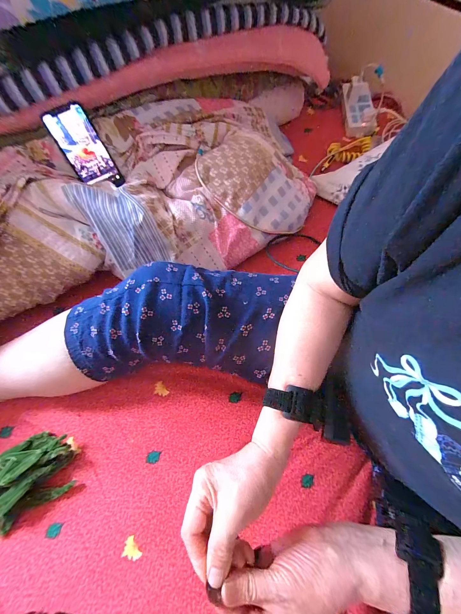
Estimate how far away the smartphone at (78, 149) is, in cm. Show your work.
Edges: (68, 103), (117, 186)
True size across the line of sight ≈ 18.2 cm
Apparent size = √((117 − 68)² + (186 − 103)²) = 96 px
Focal length ≈ 240 px
Distance = focal length × true size ÷ apparent size = 240 × 18.2 ÷ 96 = 45.5 cm
